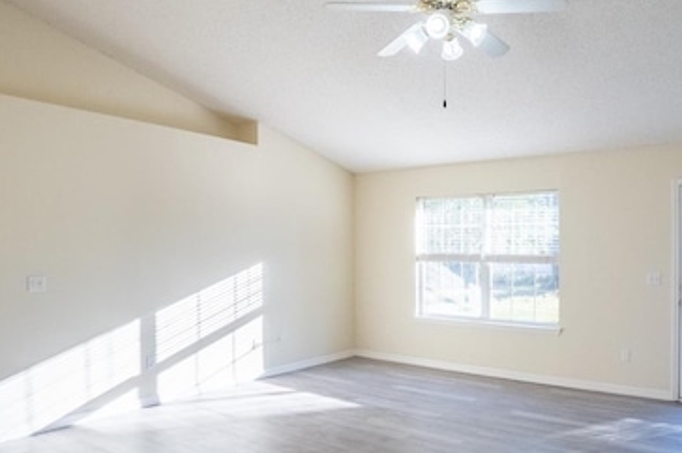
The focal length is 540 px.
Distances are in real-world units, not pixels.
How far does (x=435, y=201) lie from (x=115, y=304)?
3.62 m

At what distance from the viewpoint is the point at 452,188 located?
6.24m

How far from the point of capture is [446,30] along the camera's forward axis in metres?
2.64

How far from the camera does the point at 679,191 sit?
182 inches

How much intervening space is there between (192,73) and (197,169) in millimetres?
899

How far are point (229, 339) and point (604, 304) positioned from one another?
3858 mm

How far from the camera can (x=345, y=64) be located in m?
4.46

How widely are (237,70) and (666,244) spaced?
423cm

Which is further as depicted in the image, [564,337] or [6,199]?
[564,337]

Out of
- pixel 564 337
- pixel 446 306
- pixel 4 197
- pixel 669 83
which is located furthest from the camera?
pixel 446 306

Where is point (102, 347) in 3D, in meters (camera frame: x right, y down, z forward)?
(-1.99, 1.05, 4.86)

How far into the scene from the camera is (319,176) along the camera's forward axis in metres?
6.80

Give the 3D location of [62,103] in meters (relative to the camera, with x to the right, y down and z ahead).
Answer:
(-2.32, -1.03, 5.05)

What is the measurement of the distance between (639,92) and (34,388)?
5.23 metres

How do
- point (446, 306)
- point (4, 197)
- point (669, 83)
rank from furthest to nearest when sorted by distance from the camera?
point (446, 306) → point (4, 197) → point (669, 83)

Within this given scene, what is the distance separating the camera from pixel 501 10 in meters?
2.56

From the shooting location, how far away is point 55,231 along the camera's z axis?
4665 millimetres

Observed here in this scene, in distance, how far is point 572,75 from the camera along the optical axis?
12.9 ft

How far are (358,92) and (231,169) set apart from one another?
173cm

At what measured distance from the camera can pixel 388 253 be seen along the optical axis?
22.5 feet

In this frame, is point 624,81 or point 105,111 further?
point 105,111

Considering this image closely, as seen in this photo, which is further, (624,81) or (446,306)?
(446,306)

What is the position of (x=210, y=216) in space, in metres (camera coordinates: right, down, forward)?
(-1.27, -0.09, 5.68)
